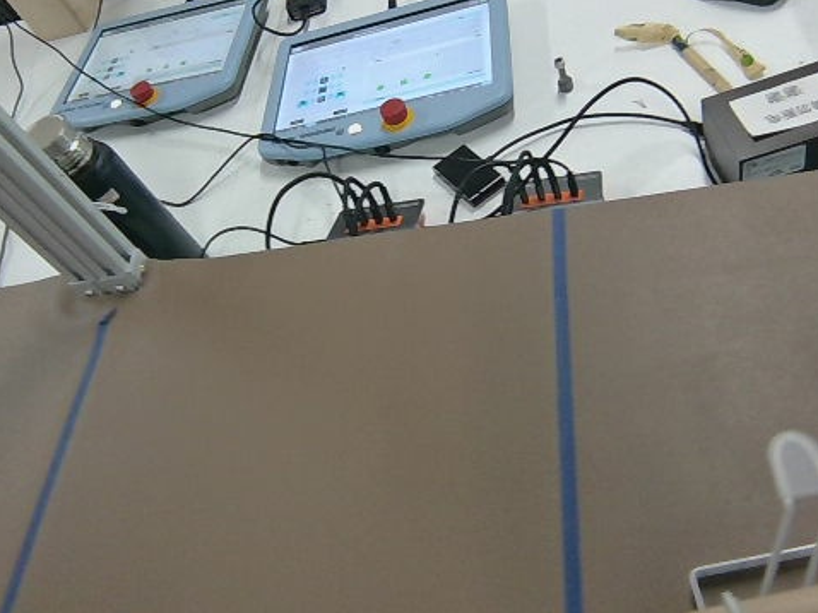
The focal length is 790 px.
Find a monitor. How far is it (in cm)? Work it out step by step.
Location: (401, 76)
Endpoints: (266, 110), (508, 49)
Size in the image = √((508 − 266)² + (110 − 49)²) = 250 px
True size ≈ 29.3 cm
Depth = focal length × true size ÷ size in the image = 790 × 29.3 ÷ 250 = 92.6 cm
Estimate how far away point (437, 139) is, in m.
0.848
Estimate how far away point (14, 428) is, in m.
0.655
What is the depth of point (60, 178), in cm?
62.3
